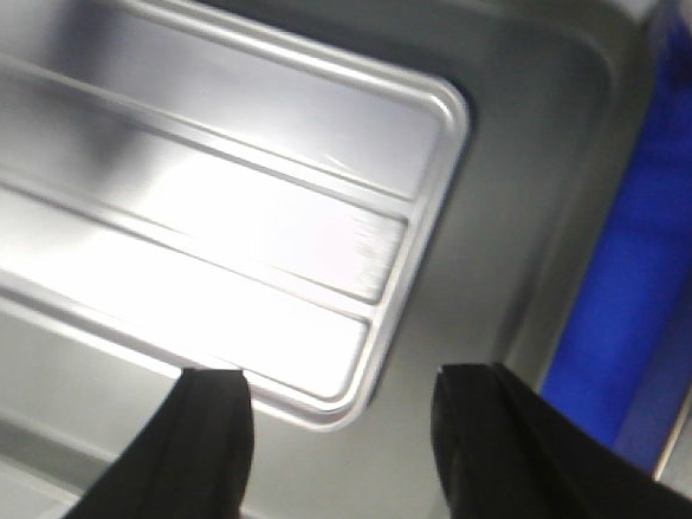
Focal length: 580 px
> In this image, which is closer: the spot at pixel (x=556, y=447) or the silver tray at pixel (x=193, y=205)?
The spot at pixel (x=556, y=447)
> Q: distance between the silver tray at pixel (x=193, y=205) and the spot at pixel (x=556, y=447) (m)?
0.192 m
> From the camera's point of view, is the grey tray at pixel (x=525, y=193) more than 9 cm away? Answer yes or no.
Yes
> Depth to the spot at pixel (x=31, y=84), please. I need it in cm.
24.9 cm
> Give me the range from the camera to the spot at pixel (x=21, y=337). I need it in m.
0.252 m
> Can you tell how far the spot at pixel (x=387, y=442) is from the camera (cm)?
23.9 cm
